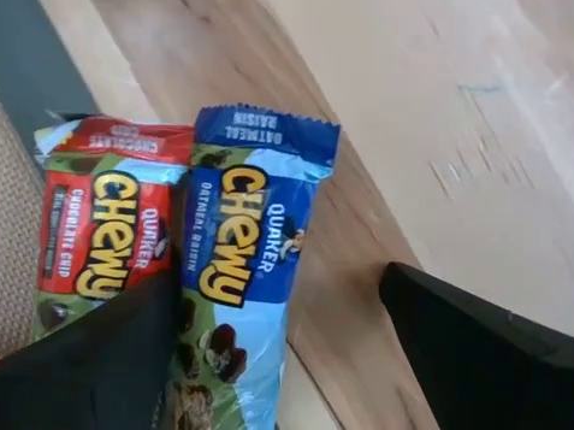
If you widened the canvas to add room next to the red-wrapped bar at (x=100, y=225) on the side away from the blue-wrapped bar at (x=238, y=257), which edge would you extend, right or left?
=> left
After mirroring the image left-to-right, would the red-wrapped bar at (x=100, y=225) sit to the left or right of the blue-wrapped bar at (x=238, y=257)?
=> right
